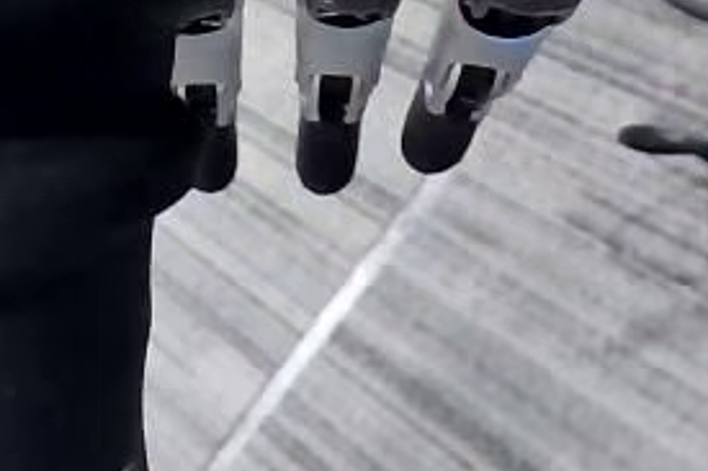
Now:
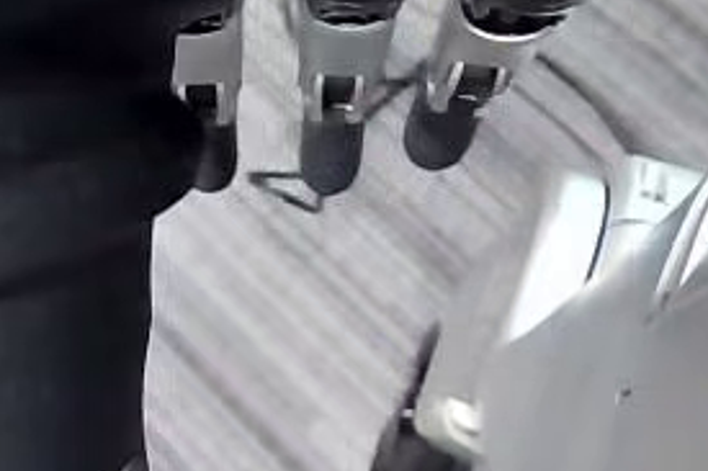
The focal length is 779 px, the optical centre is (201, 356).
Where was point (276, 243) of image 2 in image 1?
[645, 282]
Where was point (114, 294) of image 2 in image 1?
on the gripper
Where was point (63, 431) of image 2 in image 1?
on the gripper
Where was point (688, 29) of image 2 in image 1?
out of view
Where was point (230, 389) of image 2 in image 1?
out of view
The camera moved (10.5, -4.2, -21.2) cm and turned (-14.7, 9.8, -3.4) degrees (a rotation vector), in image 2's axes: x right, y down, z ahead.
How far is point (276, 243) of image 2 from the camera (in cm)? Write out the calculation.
Same point in image 1: (645, 282)
Lens distortion: small
Without the rotation = (645, 282) rotated by (14.7, -9.8, 3.4) degrees = (509, 108)
Parallax in x = 509 − 276 = 233 px
Pixels from centre = 509 − 201 = 308 px
Depth = (focal length × move right − pixels from centre × move ahead) / parallax = (779 × 10.5 − 308 × (-21.2)) / 233 = (8179.5 − (-6529.6)) / 233 = 14709.1 / 233 = 63.1 cm
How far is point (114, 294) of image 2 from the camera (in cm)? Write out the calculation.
Same point in image 1: it moves with the camera, so can't triangulate
Depth by eye ≈ 6.3 cm
